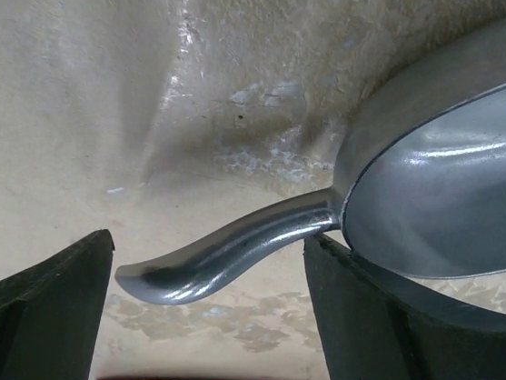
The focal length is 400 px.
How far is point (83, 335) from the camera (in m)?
0.117
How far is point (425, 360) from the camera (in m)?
0.067
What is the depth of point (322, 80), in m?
0.124
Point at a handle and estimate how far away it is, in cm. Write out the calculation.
Location: (173, 280)
Endpoints: (221, 229), (239, 275)
Size in the image = sqrt((239 - 221)^2 + (275 - 229)^2) = 49 px
True size: about 1.6 cm
Distance from the camera = focal length * true size / size in the image = 400 * 1.6 / 49 = 13.1 cm
